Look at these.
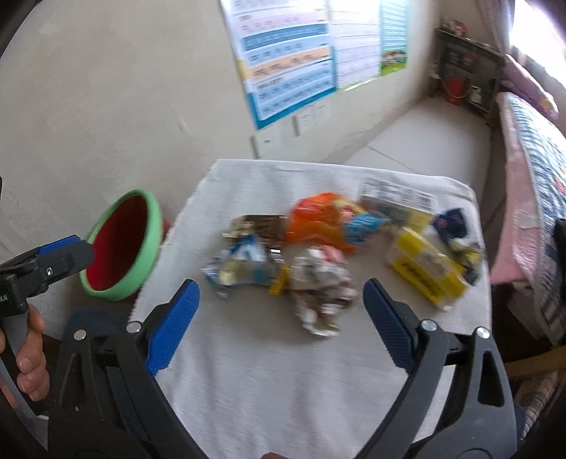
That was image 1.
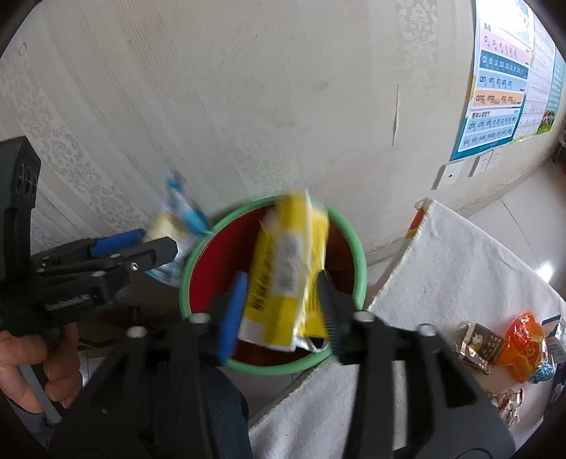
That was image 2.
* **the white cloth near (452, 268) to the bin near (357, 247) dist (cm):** 15
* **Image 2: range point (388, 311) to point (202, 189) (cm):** 31
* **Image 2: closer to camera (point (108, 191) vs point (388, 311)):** point (388, 311)
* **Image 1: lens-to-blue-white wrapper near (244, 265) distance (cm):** 27
